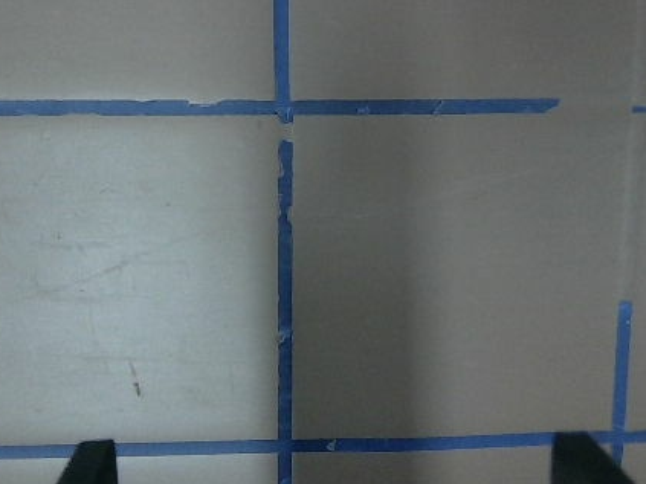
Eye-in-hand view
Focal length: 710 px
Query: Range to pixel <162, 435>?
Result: 19.7 in
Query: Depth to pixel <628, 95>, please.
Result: 19.2 in
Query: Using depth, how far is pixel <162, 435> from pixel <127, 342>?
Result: 2.8 in
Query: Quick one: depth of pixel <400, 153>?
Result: 18.9 in
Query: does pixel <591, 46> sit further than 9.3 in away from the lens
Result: yes
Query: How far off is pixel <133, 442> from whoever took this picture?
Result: 19.7 in
